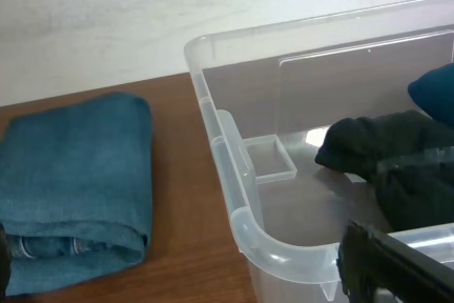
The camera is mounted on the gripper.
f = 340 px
Input: To grab the blue garment at pixel <61, 186>, do I steer left or right?
Output: Left.
Input: Which is nearer to the fingertips of the gripper, the black cloth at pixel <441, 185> or the container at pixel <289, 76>?
Output: The black cloth.
